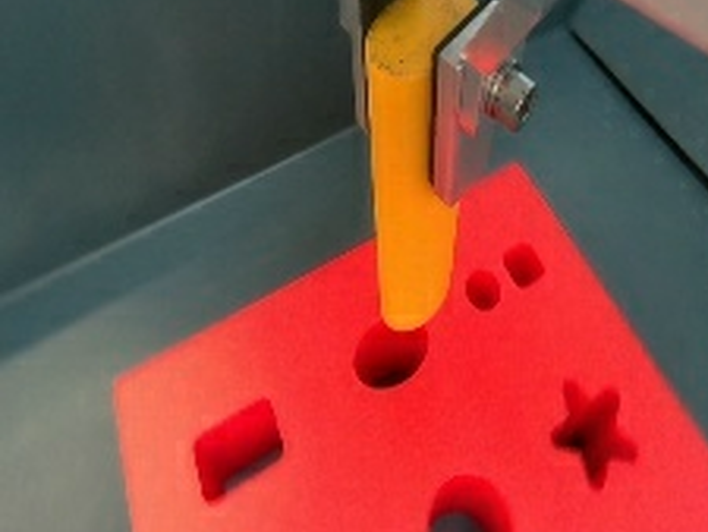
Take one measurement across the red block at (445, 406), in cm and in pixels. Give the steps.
True size ≈ 25.2 cm
Opposite edges: (118, 406), (678, 406)
Size in pixels = 678 − 118 = 560 px
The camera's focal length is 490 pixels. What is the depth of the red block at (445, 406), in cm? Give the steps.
Depth = focal length × true size / size in pixels = 490 × 25.2 / 560 = 22.1 cm
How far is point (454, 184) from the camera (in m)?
0.133
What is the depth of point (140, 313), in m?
0.294
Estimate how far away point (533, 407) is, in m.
0.220
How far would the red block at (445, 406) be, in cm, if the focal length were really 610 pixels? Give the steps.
Depth = focal length × true size / size in pixels = 610 × 25.2 / 560 = 27.4 cm
